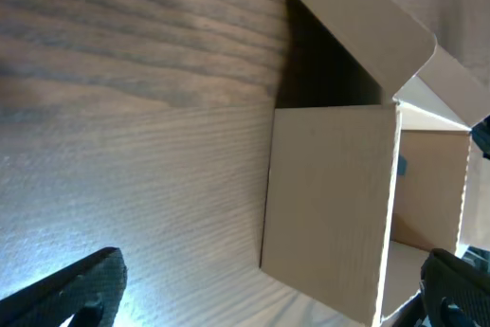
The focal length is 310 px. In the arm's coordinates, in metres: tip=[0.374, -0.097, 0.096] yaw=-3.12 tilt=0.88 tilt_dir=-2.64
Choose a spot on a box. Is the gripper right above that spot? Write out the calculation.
Box: at (358, 219)
Where the gripper would land: (123, 204)
Error right in the picture ≈ 0.108 m
Error up in the picture ≈ -0.012 m
Picture right, in the arm's axes = (cos(yaw), sin(yaw)) = (cos(-3.12), sin(-3.12)) = (-1.000, -0.022)
Picture up, in the arm's axes = (-sin(yaw), cos(yaw)) = (0.022, -1.000)
Move = error right · picture right + error up · picture up = 0.108 · (-1.000, -0.022) + (-0.012) · (0.022, -1.000) = (-0.108, 0.010) m
Goal = tip + move = (0.374, -0.097) + (-0.108, 0.010) = (0.266, -0.087) m
Length of the move = √((-0.108)² + 0.010²) = 0.108 m
Lined up (within 0.02 m)? 0.108 ≥ 0.02, so no
